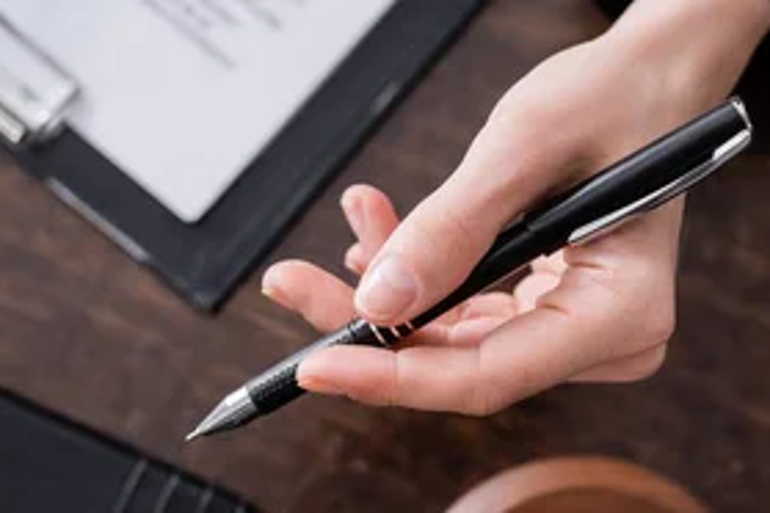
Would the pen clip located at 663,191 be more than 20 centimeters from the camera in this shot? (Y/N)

Y

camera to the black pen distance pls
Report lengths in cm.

~49.9 centimeters

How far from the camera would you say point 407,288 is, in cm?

~48.4 centimeters

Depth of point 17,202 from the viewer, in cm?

~57.0 centimeters

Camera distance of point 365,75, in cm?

~57.7 centimeters

